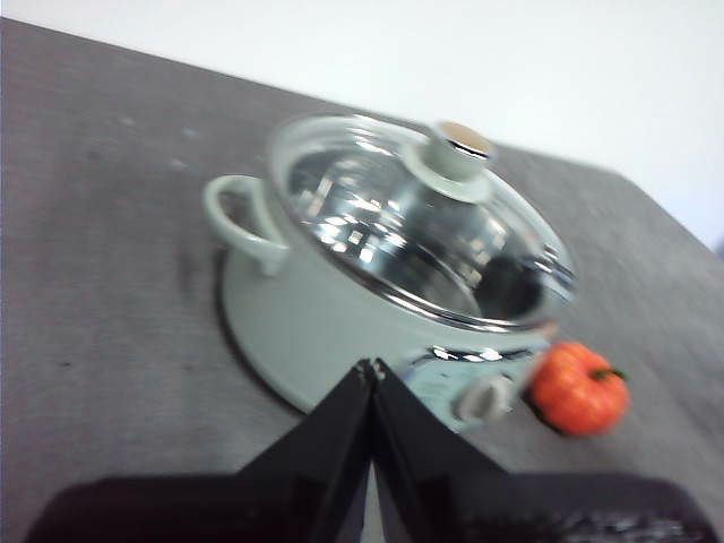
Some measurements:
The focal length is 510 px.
tool-frame move to the pumpkin @ (x=578, y=389) ... right 17.4 centimeters, down 17.2 centimeters, forward 25.5 centimeters
